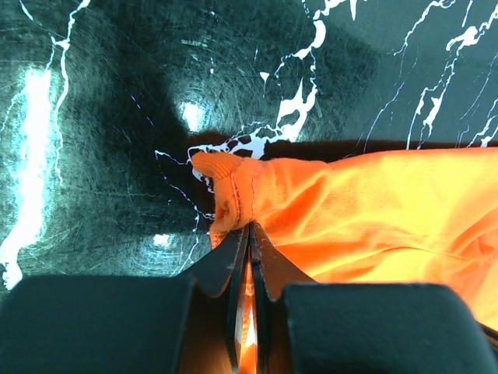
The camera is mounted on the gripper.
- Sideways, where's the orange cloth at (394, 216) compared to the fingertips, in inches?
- Looks like 3.6 inches right.
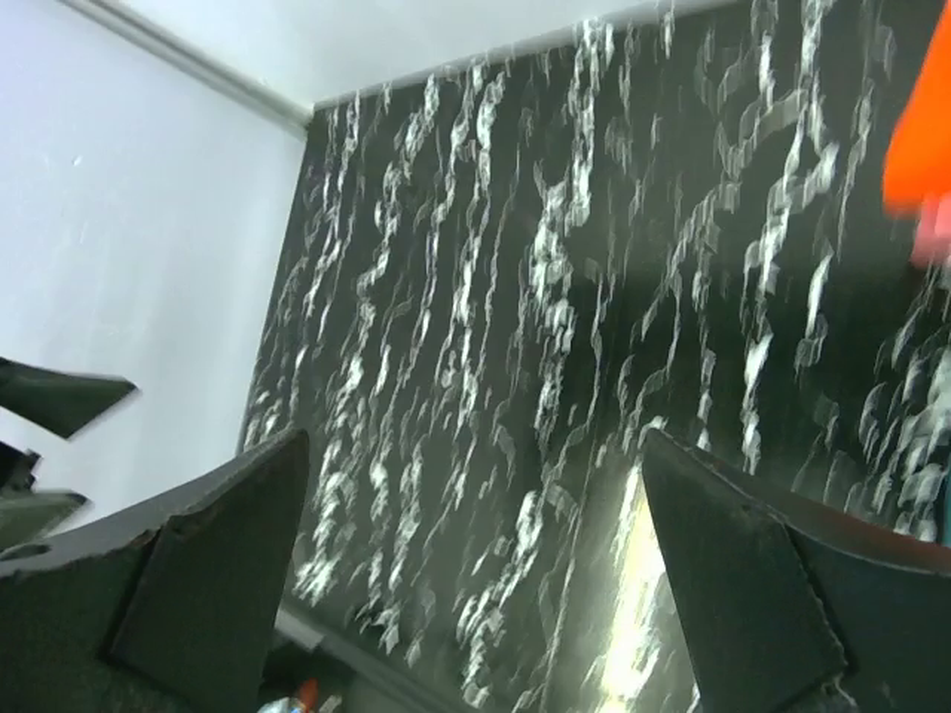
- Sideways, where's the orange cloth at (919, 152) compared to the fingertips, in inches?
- Looks like 9.9 inches right.
